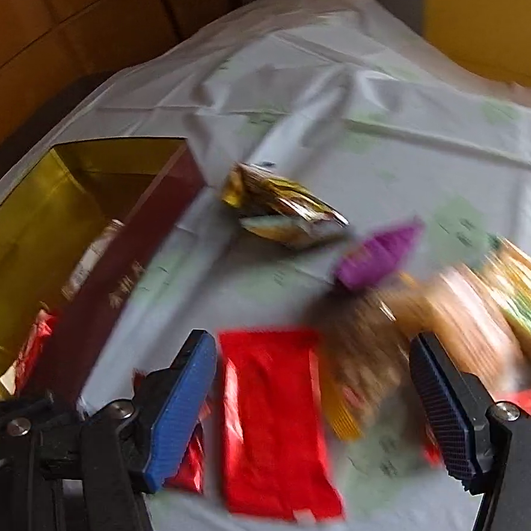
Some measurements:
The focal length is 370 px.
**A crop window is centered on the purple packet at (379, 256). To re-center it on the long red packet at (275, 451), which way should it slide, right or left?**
left

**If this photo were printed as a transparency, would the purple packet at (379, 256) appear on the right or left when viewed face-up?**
right

